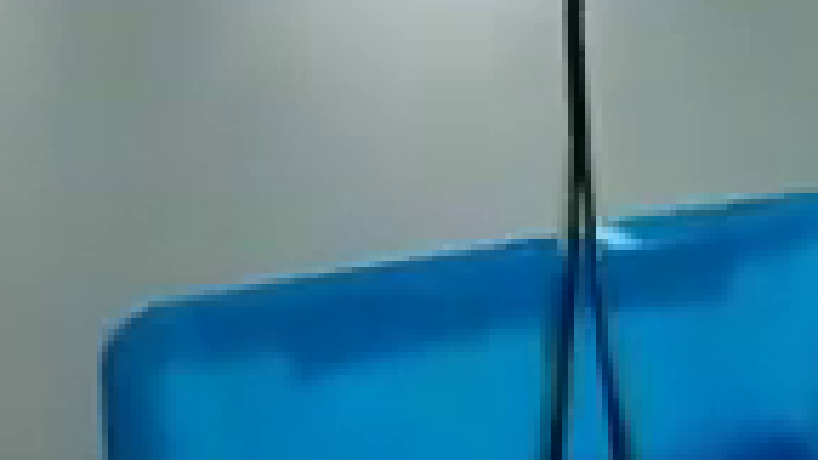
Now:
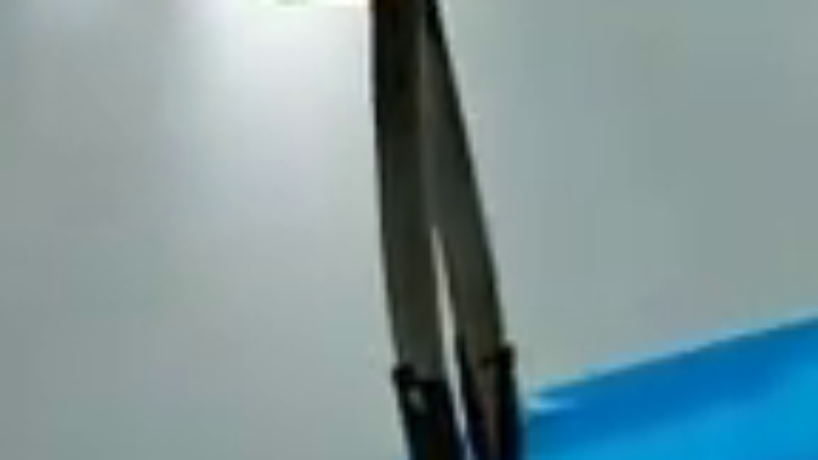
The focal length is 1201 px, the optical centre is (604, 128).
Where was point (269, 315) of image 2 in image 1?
[159, 135]
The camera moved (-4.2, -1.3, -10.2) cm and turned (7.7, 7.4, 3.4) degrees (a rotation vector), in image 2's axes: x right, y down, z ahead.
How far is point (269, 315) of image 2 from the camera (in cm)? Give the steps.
Same point in image 1: (159, 135)
Lens distortion: too large to triangulate
Depth by eye ≈ 37.7 cm
